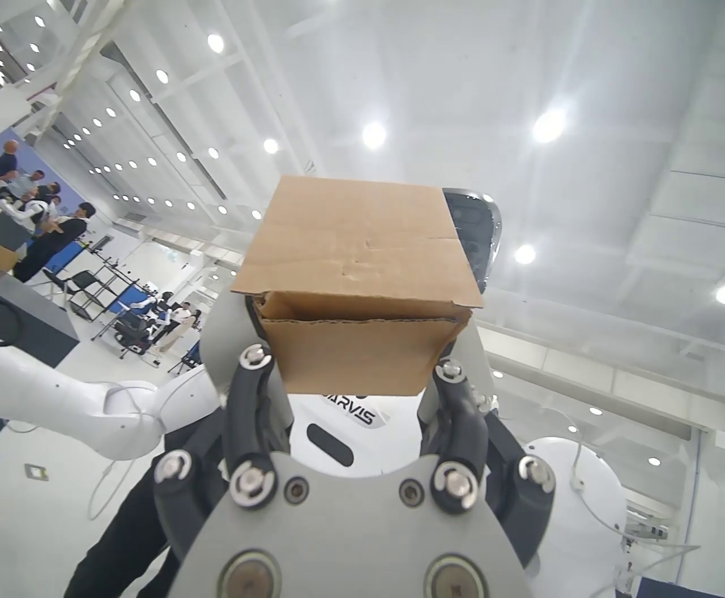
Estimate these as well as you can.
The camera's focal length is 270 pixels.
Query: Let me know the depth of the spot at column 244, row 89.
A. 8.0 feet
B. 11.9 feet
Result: B
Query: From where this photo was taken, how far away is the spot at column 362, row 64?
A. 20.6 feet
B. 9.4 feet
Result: B
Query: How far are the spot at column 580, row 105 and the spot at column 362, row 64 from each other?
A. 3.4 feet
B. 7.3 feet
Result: B
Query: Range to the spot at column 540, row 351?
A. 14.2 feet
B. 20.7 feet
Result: A
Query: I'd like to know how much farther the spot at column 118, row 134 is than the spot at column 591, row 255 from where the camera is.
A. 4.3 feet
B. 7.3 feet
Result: B
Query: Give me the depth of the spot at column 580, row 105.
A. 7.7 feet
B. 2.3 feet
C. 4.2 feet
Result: A
